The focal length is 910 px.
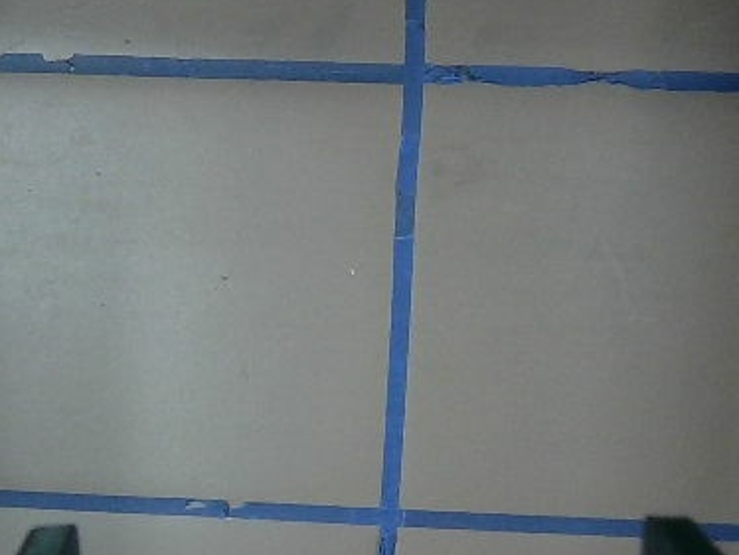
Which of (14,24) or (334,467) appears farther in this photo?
(334,467)

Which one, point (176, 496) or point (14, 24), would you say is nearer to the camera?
point (14, 24)

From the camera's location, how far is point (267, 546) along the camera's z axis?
51.9 cm

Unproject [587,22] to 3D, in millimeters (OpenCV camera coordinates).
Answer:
(110, -130, 467)

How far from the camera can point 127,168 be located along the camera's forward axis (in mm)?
470

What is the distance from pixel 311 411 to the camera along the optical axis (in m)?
0.504

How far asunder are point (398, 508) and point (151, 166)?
0.231m

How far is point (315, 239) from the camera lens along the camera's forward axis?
484mm

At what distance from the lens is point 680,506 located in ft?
1.725

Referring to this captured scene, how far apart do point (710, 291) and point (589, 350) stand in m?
0.070

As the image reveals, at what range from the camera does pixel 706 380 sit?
511mm

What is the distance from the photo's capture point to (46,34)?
45.3 centimetres

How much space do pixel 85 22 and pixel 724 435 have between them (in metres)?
0.404

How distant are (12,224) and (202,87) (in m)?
0.126

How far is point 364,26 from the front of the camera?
461 millimetres

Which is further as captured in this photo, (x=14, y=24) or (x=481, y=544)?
(x=481, y=544)

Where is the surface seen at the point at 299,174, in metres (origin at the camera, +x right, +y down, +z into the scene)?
(-0.037, -0.054, 0.476)

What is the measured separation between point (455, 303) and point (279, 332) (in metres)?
0.095

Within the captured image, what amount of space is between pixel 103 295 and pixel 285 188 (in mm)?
114

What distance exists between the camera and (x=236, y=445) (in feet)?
1.659

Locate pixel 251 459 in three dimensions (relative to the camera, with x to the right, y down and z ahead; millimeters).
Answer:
(-65, 100, 508)
